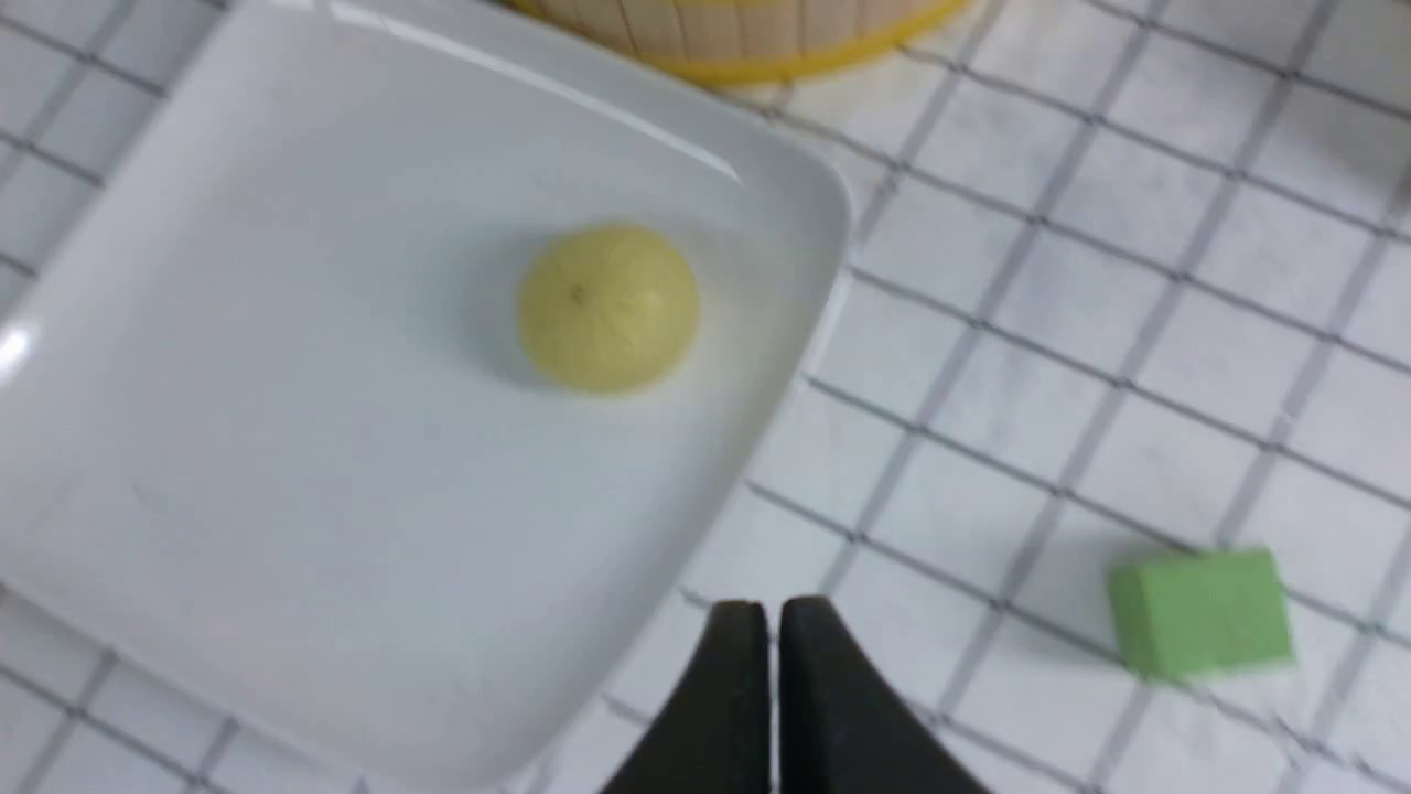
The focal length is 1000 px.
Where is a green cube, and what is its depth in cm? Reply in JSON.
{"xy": [1197, 604], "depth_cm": 26.4}
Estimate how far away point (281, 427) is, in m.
0.33
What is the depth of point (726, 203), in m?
0.33
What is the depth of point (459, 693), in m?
0.31
